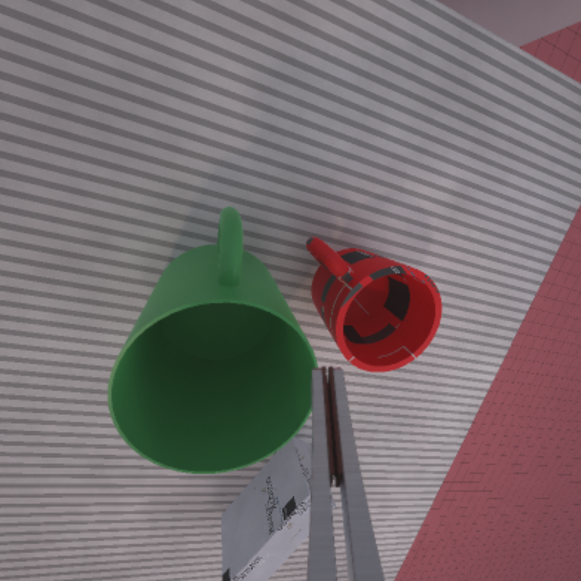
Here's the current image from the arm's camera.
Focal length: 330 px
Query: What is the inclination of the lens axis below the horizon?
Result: 67 deg
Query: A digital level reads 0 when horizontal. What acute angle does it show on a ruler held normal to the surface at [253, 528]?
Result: 0 deg
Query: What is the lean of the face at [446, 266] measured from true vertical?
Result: 90 deg
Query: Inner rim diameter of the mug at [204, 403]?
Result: 8.6 centimeters
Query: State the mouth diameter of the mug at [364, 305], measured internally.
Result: 6.3 centimeters
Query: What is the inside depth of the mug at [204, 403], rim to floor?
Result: 10.3 centimeters
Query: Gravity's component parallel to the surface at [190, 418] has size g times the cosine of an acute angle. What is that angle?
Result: 0 deg
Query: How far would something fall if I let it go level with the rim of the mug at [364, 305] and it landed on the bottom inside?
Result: 6.2 centimeters
